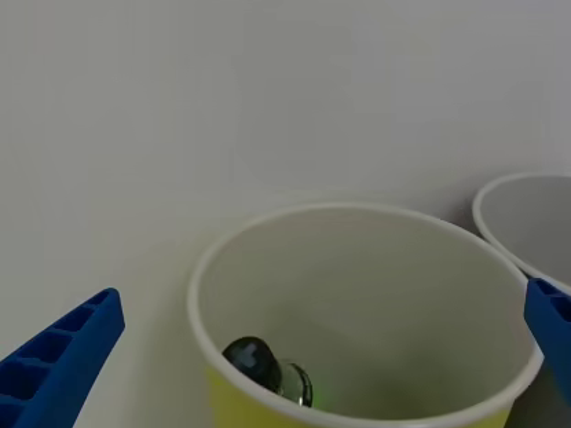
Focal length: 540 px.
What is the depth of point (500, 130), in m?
0.473
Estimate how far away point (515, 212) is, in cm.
48.2
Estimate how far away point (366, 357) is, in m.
0.430
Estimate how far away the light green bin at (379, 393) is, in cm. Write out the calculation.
True size ≈ 15.4 cm
Endpoints: (211, 393), (520, 393)
Apparent size = 520 − 211 = 309 px
Depth = focal length × true size / apparent size = 540 × 15.4 / 309 = 26.9 cm
